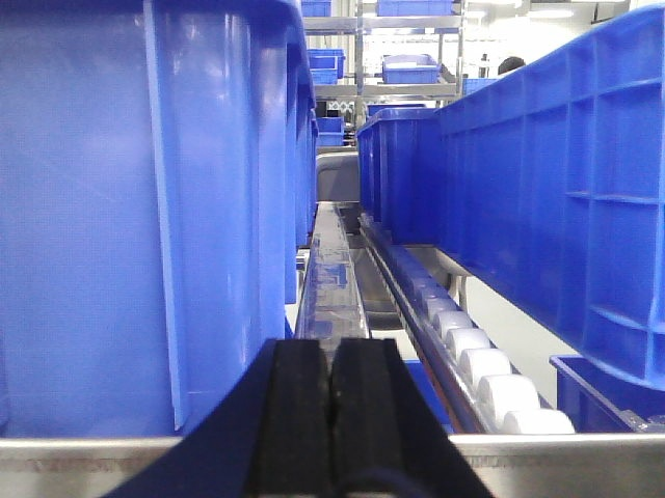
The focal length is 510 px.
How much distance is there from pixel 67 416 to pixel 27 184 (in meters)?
0.10

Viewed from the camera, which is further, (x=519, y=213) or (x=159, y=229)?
(x=519, y=213)

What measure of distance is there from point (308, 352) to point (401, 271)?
40.6 centimetres

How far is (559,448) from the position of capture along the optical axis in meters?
0.19

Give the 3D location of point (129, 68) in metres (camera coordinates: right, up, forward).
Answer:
(-0.064, 0.053, 0.174)

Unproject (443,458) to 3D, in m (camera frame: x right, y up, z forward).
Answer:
(0.017, -0.031, 0.070)

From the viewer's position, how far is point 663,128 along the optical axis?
200 mm

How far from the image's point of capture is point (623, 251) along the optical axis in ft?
0.79

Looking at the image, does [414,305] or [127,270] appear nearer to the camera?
[127,270]

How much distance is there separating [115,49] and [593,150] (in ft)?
0.72

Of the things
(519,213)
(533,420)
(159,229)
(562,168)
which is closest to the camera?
(159,229)

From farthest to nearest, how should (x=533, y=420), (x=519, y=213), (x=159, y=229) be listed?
1. (x=519, y=213)
2. (x=533, y=420)
3. (x=159, y=229)

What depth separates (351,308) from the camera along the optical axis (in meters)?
0.36

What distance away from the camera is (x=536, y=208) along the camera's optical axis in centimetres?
33.6

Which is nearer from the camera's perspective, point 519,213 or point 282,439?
point 282,439

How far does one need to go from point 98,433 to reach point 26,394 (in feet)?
0.10

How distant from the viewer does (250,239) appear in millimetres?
210

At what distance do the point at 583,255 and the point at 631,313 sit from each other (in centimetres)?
4.5

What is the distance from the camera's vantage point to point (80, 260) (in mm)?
191

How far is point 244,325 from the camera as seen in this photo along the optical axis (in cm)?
20.9

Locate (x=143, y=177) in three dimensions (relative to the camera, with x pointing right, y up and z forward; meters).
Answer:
(-0.062, 0.017, 0.182)

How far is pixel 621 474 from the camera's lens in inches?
7.64

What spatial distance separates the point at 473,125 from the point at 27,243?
1.266 ft
